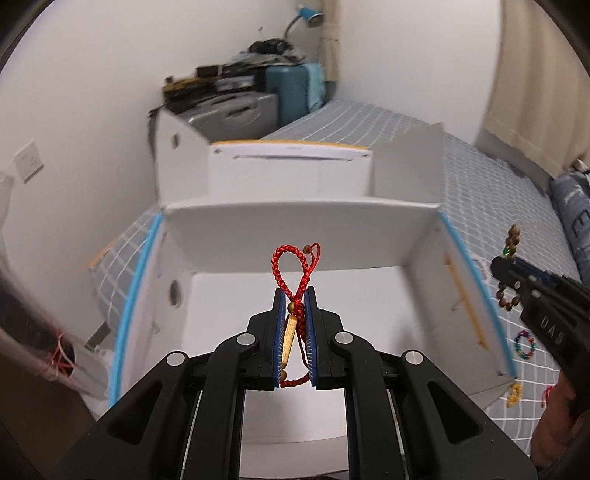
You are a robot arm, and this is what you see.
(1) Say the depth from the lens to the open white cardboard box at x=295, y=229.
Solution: ~25.6 centimeters.
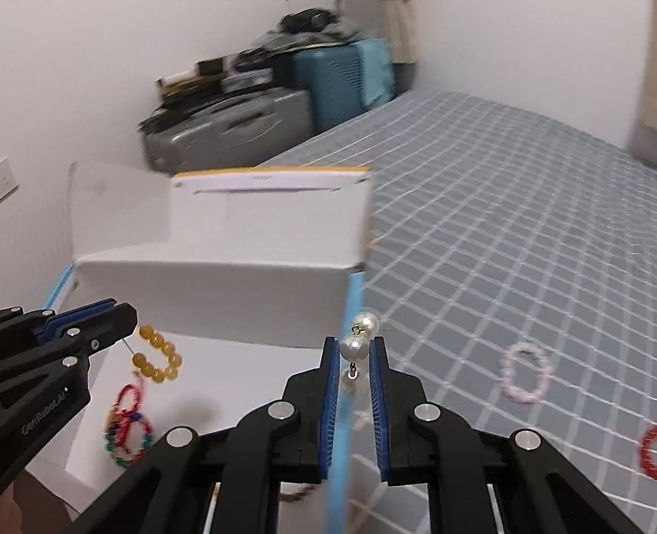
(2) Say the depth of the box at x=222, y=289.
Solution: ~29.5 centimeters.
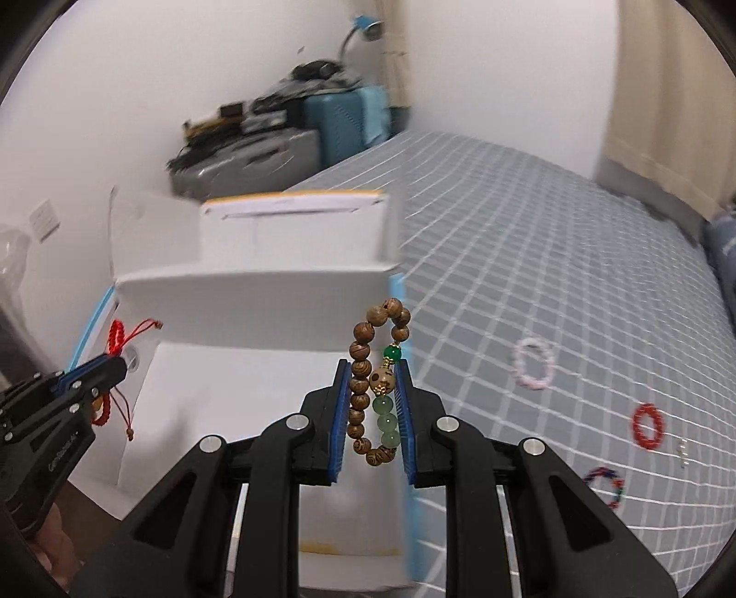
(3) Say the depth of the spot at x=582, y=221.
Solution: ~64.3 centimeters.
